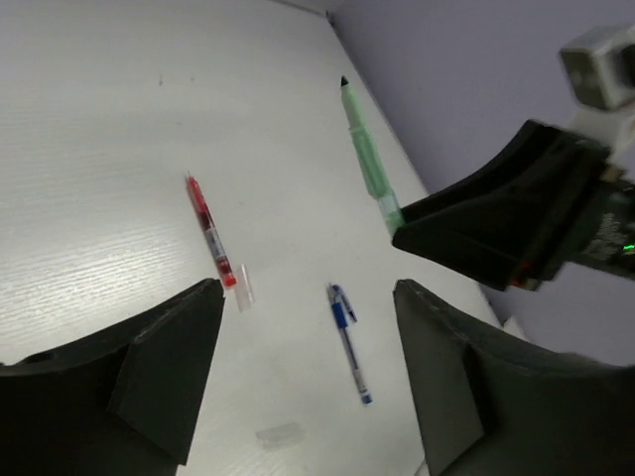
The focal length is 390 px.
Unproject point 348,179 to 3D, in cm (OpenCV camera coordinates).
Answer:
(4.2, -9.4, 57.5)

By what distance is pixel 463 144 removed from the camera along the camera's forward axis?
2.387 ft

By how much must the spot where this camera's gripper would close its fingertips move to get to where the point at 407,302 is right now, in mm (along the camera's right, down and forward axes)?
(31, 1, -36)

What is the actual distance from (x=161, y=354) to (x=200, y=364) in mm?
30

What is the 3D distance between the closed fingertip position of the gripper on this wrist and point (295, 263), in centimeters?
28.4

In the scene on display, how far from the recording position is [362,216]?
0.561 meters

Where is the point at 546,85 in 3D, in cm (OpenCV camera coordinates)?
(37.0, -25.9, 63.0)

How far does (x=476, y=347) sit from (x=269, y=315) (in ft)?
1.037

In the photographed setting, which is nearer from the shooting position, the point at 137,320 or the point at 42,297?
the point at 137,320

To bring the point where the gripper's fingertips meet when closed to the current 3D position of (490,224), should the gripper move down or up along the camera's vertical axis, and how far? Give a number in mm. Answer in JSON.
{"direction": "up", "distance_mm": 28}

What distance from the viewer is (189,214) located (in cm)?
36.6

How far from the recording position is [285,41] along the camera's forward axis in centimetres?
62.2

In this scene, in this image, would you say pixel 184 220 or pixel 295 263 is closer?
pixel 184 220

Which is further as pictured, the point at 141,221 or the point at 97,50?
the point at 97,50

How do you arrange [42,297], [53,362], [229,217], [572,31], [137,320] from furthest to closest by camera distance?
1. [572,31]
2. [229,217]
3. [42,297]
4. [137,320]
5. [53,362]

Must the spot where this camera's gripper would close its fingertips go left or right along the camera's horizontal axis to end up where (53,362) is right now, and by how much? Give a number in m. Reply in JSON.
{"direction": "left", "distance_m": 0.042}

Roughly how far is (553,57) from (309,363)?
61.2cm

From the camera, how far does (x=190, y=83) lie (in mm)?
438

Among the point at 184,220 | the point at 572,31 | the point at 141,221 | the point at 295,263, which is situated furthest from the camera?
the point at 572,31

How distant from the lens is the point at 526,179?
0.224 meters

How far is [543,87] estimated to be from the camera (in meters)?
0.633

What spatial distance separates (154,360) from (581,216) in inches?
9.12

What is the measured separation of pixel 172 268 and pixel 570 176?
0.297 metres

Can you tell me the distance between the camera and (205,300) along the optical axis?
0.122 meters

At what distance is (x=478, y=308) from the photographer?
68.5 centimetres

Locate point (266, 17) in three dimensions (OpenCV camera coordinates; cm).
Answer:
(-8.6, -36.0, 61.2)

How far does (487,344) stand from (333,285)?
14.95 inches
